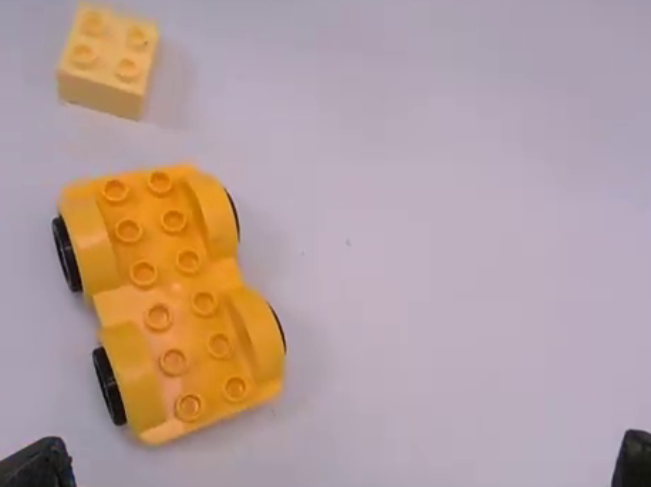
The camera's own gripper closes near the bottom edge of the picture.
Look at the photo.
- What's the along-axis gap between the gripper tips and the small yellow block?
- about 6 in
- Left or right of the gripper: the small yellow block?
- left
